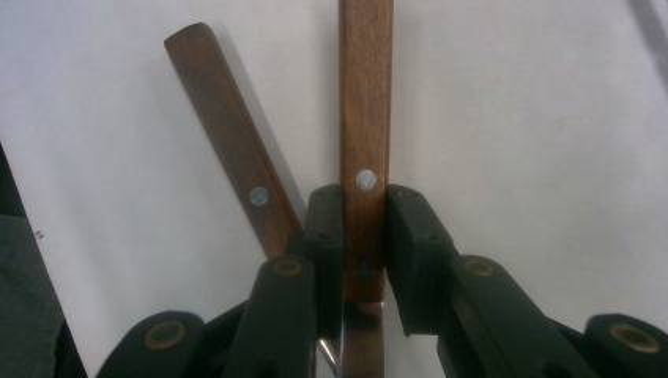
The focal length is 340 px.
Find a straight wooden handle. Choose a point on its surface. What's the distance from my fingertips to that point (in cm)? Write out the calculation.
Where the fingertips would meet: pixel (360, 209), depth ≈ 11.2 cm
Straight wooden handle: pixel (364, 142), depth ≈ 8.7 cm
Forward = object depth − fingertip depth = 8.7 − 11.2 = -2.5 cm
Right of the fingertips ≈ -0.1 cm
Down from the fingertips ≈ -1.8 cm
Total distance = √(forward² + right² + down²) = √((-2.5)² + (-0.1)² + (-1.8)²) = 3.1 cm
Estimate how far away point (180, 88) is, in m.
0.123
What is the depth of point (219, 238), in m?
0.121
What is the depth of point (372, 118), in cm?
8.6
